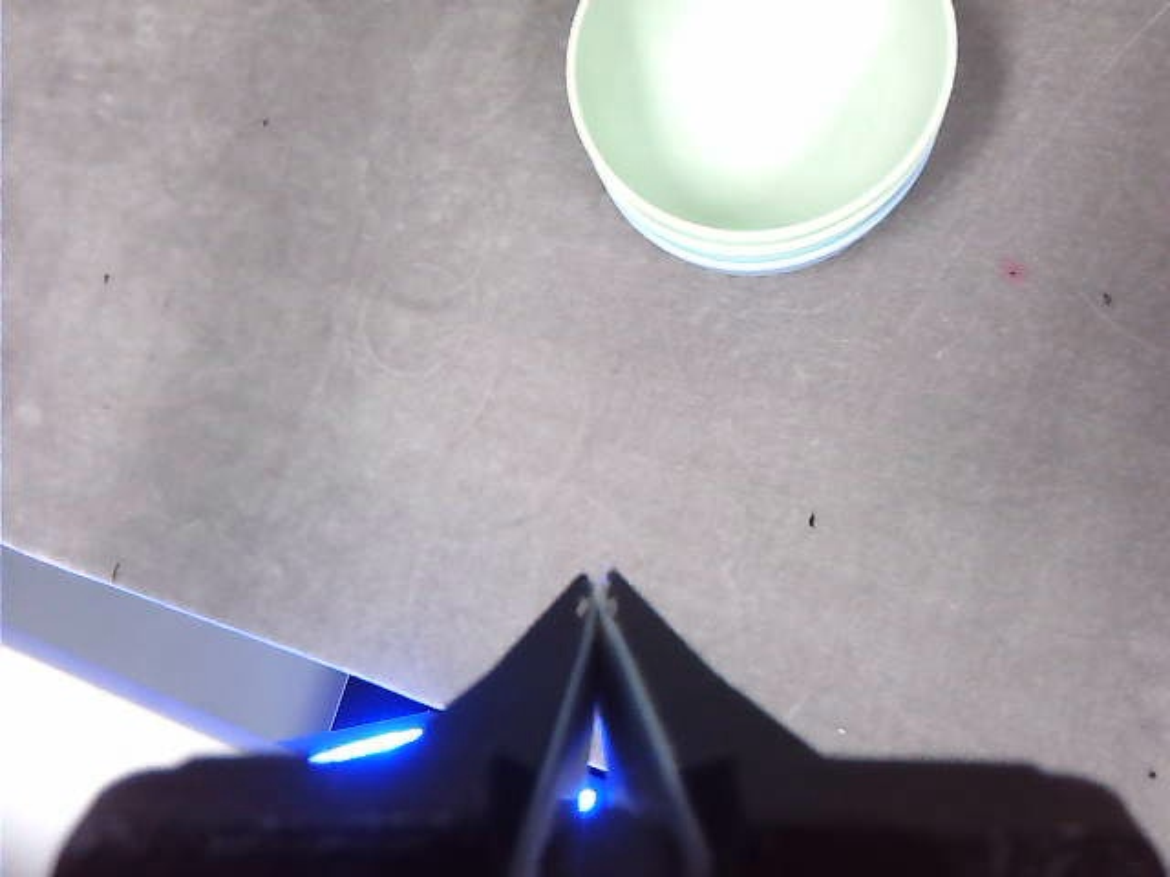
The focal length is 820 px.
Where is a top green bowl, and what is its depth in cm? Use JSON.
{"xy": [737, 119], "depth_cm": 37.8}
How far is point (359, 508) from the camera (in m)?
0.402
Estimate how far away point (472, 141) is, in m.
0.411
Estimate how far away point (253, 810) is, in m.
0.053
